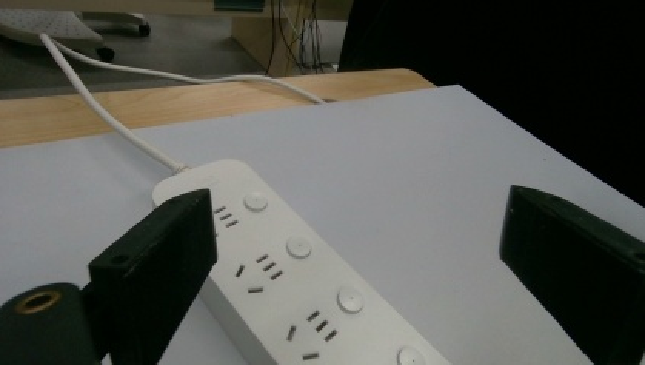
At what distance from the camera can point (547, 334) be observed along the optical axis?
231mm

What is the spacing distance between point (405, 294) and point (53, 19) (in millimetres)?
1790

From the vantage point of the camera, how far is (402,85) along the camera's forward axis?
530 mm

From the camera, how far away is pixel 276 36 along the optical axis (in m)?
1.51

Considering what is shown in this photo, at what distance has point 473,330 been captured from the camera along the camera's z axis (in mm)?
219

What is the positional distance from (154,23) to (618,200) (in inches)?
83.39

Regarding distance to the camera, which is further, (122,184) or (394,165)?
(394,165)

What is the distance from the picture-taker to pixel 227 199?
0.21m

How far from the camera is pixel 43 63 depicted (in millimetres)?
1340

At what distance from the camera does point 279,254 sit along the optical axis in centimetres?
18.7

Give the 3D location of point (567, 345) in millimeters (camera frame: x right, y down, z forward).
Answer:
(169, 113, 228)

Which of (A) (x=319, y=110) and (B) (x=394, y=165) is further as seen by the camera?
(A) (x=319, y=110)

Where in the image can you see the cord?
[110,120]

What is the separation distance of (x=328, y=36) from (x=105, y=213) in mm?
1778

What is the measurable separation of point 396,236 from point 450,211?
7.1 cm

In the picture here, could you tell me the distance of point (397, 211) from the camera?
0.29m

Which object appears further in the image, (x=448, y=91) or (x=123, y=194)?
(x=448, y=91)

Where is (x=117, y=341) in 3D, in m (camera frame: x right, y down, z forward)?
(-0.039, 0.030, 0.063)
